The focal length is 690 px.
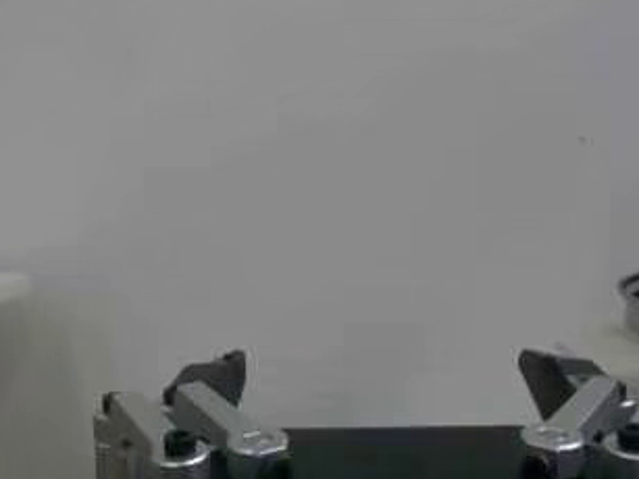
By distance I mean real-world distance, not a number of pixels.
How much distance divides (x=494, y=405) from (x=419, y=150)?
25.8 centimetres

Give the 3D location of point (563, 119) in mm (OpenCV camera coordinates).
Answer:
(233, -114, 639)

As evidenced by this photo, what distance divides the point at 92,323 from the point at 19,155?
0.584ft

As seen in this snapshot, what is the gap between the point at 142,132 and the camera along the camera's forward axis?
0.662 metres

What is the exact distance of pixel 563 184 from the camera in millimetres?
645

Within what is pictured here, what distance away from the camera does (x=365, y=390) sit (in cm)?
67.6

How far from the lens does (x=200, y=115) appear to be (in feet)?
2.156

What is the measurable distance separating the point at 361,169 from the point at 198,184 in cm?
15.7

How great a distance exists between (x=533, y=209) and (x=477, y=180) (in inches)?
2.41

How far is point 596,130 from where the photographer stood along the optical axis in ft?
2.094

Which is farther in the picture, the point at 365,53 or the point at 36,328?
the point at 36,328

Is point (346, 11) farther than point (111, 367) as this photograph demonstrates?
No

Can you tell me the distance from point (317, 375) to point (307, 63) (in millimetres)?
302

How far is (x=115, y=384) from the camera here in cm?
68.9

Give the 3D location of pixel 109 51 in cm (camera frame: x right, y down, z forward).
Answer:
(-20.2, -18.1, 65.7)

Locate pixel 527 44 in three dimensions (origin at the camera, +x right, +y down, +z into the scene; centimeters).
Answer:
(19.8, -18.5, 63.4)

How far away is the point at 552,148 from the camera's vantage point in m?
0.642

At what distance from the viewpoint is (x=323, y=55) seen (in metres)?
0.645

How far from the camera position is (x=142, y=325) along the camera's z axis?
0.681 meters

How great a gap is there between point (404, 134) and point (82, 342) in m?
0.374

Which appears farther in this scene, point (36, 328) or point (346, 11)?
point (36, 328)
